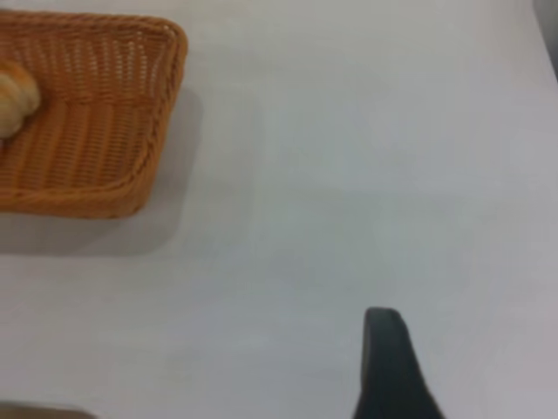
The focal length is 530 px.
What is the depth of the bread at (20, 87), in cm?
48.0
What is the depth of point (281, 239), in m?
0.468
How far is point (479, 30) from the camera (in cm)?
61.2
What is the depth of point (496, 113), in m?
0.550
